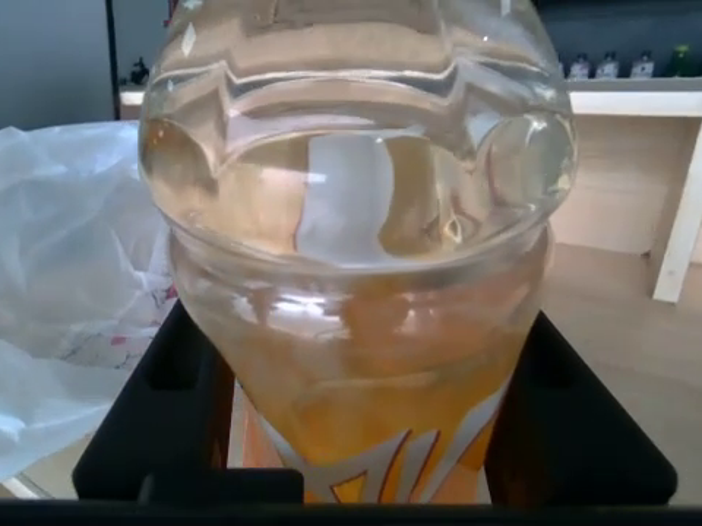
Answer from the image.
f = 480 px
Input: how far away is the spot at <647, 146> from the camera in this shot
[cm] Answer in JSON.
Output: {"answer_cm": 48.1}
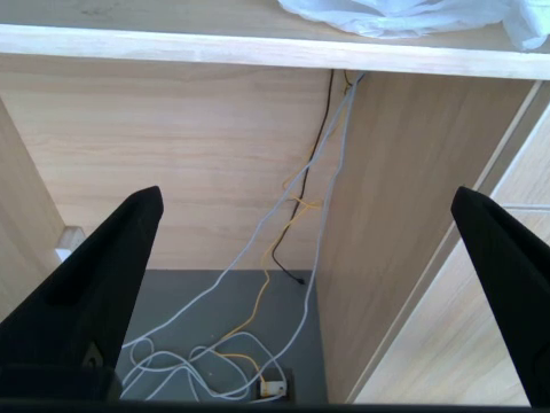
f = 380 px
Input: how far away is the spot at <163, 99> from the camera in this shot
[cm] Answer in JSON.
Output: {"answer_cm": 78.1}
